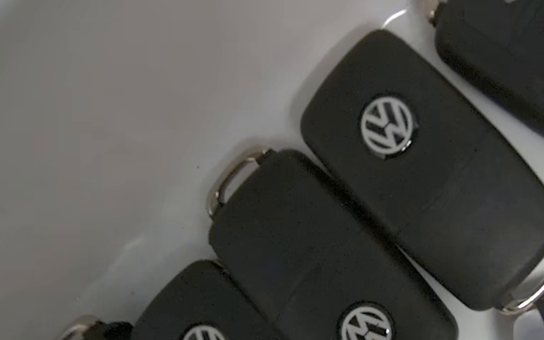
The spot at pixel (120, 69) or the spot at pixel (113, 254), farther from camera?
Answer: Farther: the spot at pixel (113, 254)
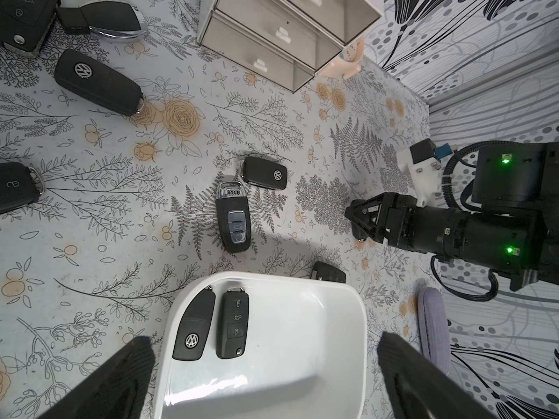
The spot at pixel (358, 147) or the spot at pixel (186, 101), farther from camera?
Answer: Farther: the spot at pixel (358, 147)
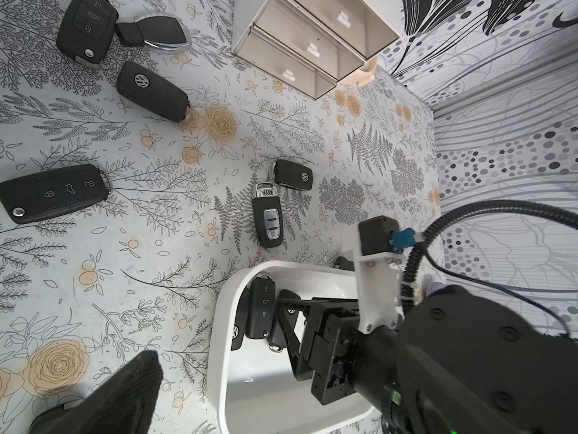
The spot at pixel (21, 71) or the spot at pixel (292, 202), farther from camera?
Answer: Farther: the spot at pixel (292, 202)
